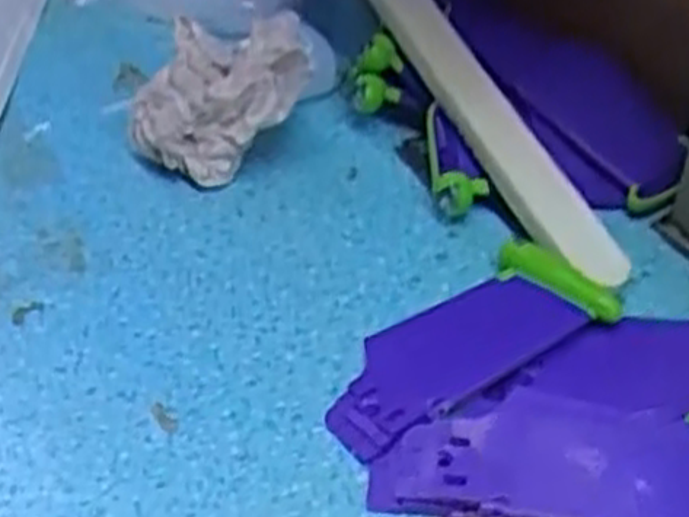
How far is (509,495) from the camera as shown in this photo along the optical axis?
0.28 metres

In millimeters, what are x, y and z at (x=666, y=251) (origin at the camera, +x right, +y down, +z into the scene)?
(103, -2, 367)

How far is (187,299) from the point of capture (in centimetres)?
34.5

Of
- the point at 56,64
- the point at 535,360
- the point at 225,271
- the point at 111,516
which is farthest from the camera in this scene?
the point at 56,64

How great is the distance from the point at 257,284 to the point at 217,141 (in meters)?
0.06

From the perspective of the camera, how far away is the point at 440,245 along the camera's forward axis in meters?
0.37

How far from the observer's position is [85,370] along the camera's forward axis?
0.32 m

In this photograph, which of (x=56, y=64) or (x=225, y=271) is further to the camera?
(x=56, y=64)

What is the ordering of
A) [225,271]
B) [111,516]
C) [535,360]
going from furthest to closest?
[225,271]
[535,360]
[111,516]

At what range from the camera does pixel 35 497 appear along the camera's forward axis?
0.935 feet

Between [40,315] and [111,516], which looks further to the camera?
[40,315]

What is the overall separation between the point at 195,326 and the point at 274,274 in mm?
33

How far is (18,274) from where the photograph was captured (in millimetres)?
349

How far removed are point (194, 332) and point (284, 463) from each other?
0.189 feet

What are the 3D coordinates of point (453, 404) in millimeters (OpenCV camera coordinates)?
(29, 40, 303)

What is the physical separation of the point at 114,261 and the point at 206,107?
2.49 inches

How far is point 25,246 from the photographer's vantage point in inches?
14.11

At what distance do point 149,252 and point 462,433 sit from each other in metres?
0.13

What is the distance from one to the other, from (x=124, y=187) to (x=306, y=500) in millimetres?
151

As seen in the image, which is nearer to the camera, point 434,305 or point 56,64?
point 434,305

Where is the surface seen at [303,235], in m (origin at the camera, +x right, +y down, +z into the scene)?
(-0.014, -0.008, 0.370)

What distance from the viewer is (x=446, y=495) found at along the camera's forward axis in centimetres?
28.0

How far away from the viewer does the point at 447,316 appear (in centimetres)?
33.6
